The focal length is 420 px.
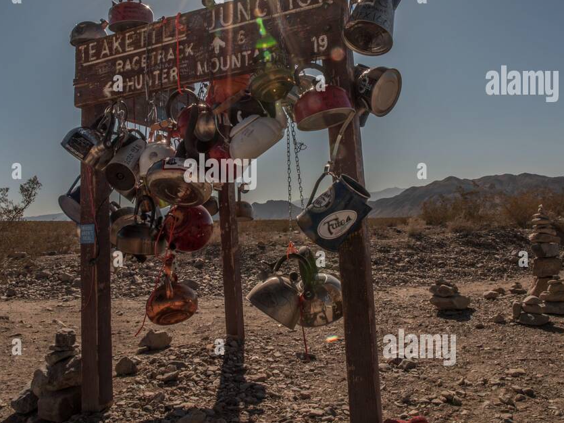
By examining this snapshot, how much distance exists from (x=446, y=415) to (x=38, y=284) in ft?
32.6

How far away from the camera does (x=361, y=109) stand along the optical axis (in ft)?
9.06

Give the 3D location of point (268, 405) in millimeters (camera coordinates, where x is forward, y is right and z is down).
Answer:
(3600, -132, 1647)

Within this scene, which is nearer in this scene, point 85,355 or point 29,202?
point 85,355

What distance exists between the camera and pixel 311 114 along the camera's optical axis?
2.50m

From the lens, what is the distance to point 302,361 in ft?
15.3

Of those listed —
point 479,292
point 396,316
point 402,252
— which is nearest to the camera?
point 396,316

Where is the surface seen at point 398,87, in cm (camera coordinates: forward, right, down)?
(287, 75, -82)

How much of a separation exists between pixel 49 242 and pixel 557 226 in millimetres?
18695

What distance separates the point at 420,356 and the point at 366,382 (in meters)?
2.50

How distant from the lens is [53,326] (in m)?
6.71

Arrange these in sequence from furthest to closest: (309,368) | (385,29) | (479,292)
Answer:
1. (479,292)
2. (309,368)
3. (385,29)

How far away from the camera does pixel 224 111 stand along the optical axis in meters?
2.99

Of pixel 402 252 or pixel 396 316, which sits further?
pixel 402 252

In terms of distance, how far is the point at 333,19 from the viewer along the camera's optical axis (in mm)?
2730

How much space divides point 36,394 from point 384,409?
312cm

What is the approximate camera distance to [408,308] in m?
7.56

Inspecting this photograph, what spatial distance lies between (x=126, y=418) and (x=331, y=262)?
10335 mm

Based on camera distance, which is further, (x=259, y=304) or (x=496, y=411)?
(x=496, y=411)

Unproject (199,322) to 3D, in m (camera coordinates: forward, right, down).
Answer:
(6.60, -1.34, 1.78)

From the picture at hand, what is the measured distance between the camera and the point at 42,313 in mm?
7695

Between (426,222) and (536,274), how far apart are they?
1394cm

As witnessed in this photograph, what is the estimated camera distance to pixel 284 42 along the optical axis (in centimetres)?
283
